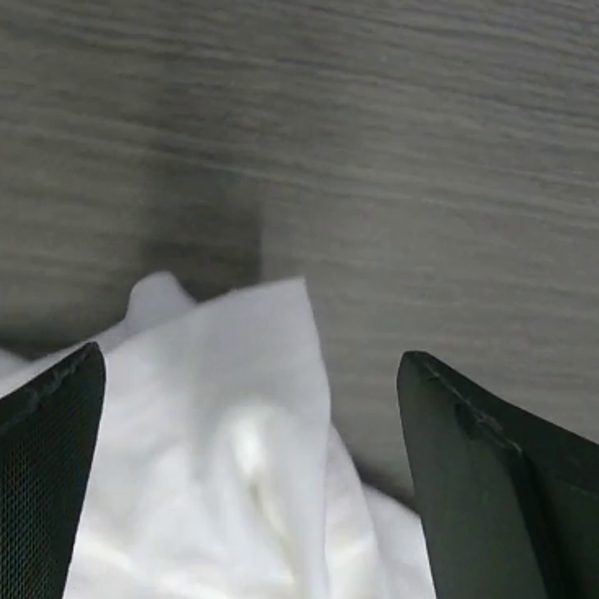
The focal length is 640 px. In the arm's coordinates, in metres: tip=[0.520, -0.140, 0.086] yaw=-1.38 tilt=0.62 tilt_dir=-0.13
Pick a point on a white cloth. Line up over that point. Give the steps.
White cloth: at (219, 505)
Where the gripper would land: (228, 305)
Error right in the image ≈ -0.006 m
Error up in the image ≈ -0.057 m
Image right, in the arm's axes = (cos(yaw), sin(yaw)) = (cos(-1.38), sin(-1.38)) = (0.190, -0.982)
Image up, in the arm's axes = (-sin(yaw), cos(yaw)) = (0.982, 0.190)
Move = error right · image right + error up · image up = -0.006 · (0.190, -0.982) + (-0.057) · (0.982, 0.190) = (-0.057, -0.005) m
Goal = tip + move = (0.520, -0.140) + (-0.057, -0.005) = (0.463, -0.145) m
Distance to move = √((-0.057)² + (-0.005)²) = 0.057 m
Lined up to begin with (within 0.02 m)? 0.057 ≥ 0.02, so no
